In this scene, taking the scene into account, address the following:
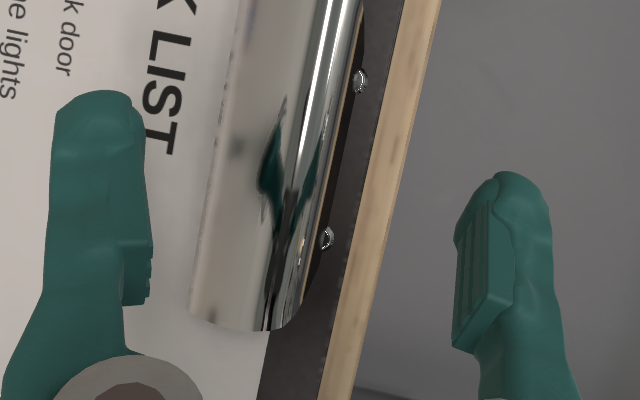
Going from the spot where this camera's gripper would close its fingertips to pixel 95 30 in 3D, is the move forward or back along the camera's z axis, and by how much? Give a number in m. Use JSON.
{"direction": "forward", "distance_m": 0.023}

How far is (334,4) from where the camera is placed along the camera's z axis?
0.420ft

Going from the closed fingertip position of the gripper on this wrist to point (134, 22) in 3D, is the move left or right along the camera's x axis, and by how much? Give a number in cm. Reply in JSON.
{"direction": "left", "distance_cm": 4.8}

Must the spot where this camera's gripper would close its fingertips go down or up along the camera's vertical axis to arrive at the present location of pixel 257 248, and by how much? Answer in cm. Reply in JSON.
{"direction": "down", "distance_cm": 1.9}

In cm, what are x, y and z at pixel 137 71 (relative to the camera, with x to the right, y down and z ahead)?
(-5.0, -3.5, 14.7)

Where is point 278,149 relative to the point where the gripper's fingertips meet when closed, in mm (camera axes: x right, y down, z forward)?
(-9, -6, 11)

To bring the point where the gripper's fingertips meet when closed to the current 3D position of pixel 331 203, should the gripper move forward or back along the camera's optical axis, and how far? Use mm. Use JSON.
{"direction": "forward", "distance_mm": 25}

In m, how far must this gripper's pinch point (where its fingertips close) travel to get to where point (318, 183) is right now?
0.015

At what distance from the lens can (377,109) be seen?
5.70 inches

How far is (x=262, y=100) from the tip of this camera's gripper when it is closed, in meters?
0.026

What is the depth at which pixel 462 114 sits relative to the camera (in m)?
0.295

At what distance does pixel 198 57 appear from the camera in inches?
5.70

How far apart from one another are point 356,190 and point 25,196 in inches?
3.71

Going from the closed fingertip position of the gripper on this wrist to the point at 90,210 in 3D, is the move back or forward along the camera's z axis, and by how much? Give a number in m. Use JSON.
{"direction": "back", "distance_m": 0.037}

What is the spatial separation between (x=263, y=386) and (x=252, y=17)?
0.339 ft

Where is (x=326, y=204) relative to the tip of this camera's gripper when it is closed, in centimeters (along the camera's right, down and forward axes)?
(0.3, 0.8, 2.1)

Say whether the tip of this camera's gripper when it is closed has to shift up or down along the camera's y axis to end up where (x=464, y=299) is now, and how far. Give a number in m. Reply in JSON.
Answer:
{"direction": "down", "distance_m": 0.026}

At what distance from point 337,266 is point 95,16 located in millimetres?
95

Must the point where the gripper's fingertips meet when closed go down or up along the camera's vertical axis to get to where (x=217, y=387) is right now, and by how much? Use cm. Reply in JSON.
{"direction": "down", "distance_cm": 6.1}

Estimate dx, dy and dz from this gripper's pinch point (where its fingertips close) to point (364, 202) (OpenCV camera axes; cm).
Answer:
(1.4, 0.7, 2.9)
